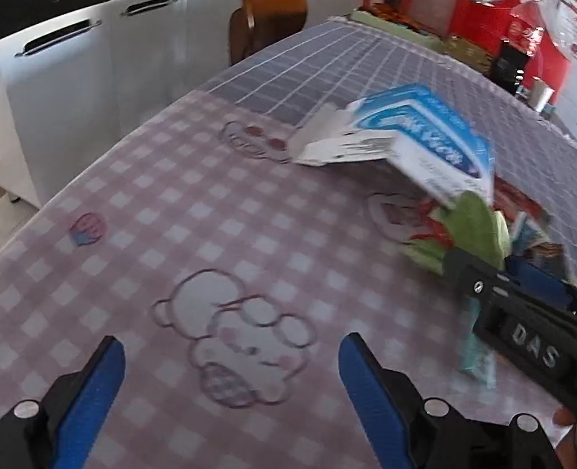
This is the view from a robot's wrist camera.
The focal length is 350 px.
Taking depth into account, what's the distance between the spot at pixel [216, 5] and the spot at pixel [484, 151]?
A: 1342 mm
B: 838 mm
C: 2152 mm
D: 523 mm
A: 1342 mm
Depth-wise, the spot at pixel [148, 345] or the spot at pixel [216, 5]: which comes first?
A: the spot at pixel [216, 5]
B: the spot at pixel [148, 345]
B: the spot at pixel [148, 345]
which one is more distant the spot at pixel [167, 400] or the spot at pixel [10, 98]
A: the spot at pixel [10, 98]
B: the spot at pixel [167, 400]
A: the spot at pixel [10, 98]
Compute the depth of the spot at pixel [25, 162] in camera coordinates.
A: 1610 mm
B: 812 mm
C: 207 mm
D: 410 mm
B: 812 mm
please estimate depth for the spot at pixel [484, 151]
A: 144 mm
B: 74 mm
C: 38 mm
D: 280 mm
D: 280 mm
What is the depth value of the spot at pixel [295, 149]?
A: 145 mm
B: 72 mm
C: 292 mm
C: 292 mm
